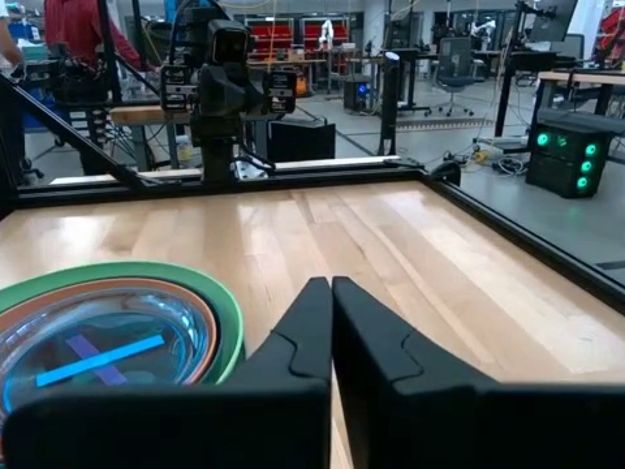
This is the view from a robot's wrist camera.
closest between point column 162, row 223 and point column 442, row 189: Point column 162, row 223
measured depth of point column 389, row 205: 67.7 centimetres
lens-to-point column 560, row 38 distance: 337.0 centimetres
